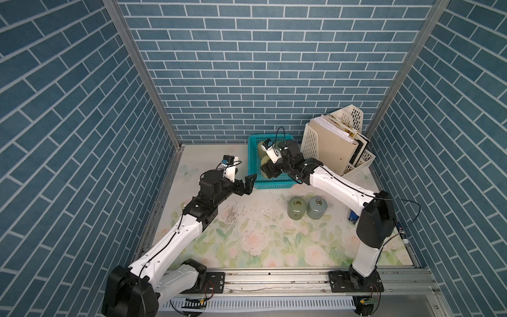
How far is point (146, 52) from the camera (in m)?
0.85
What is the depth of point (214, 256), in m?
0.82
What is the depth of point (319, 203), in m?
0.87
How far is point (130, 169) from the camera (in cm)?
83.1
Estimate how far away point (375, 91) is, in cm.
100.3
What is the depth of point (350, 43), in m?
0.83
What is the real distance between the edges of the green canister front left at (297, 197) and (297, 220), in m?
0.11
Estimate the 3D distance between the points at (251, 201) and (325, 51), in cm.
76.8
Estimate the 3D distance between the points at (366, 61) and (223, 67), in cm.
66.1
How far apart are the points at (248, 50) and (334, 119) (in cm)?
51.9
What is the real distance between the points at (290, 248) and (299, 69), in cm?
81.1
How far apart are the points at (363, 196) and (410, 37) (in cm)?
77.0
